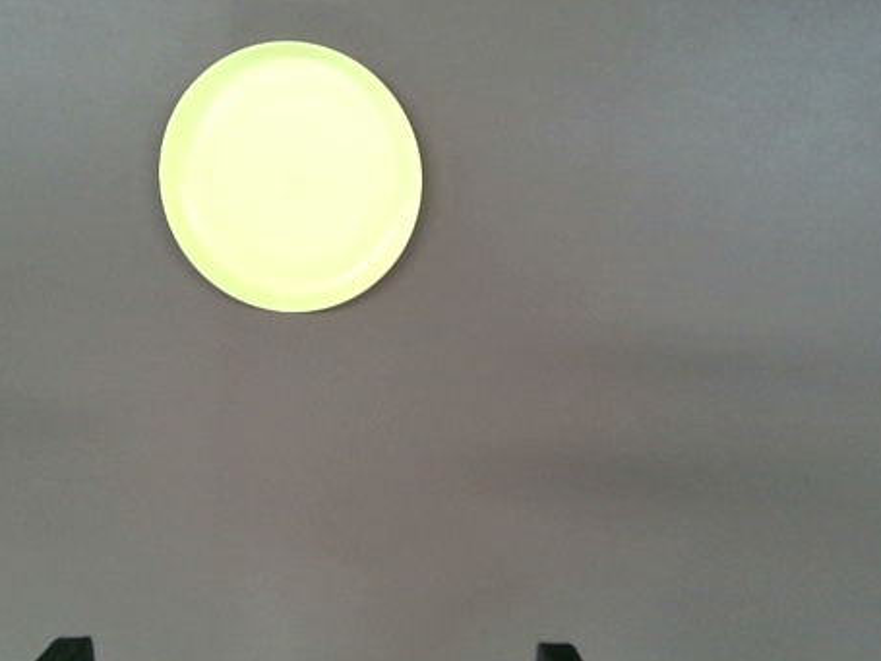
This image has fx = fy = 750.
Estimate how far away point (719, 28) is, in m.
0.51
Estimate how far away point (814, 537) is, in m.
0.63
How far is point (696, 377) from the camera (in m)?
0.59
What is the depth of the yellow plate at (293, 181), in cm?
51.8
